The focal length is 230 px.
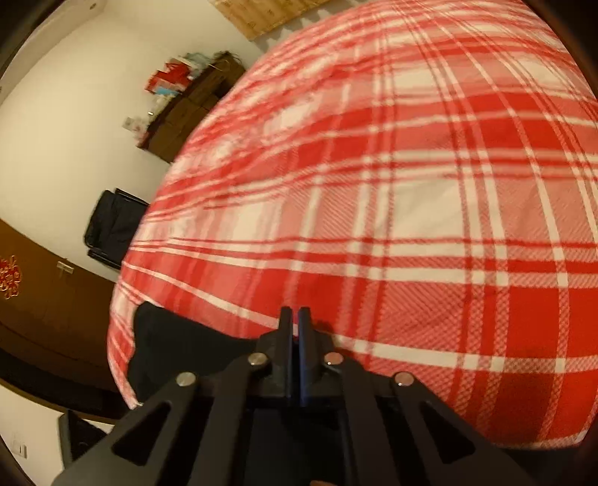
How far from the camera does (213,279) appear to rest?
219 mm

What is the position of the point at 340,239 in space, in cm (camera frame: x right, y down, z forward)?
(3.1, -1.0, 14.2)

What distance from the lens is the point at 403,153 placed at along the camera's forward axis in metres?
0.14

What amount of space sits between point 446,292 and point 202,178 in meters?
0.38

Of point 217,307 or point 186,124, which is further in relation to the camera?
point 186,124

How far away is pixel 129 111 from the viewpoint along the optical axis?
58.21 inches

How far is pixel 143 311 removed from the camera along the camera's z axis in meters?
0.25

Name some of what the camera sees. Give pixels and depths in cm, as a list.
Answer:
- black bag (112, 228): 147.5 cm
- pants (179, 348): 17.1 cm

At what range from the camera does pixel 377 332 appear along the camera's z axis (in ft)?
0.35

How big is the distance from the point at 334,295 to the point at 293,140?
0.589 ft

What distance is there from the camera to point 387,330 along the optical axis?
0.343ft

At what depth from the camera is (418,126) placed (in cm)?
13.6

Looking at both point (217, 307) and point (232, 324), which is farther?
point (217, 307)

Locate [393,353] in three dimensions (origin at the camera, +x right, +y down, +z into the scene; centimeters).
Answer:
(5.0, 4.8, 9.8)

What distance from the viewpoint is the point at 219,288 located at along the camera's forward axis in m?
0.20

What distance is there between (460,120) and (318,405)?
0.643 feet

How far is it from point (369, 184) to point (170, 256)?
28.6cm

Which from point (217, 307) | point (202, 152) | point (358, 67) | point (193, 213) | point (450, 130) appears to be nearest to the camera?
point (450, 130)
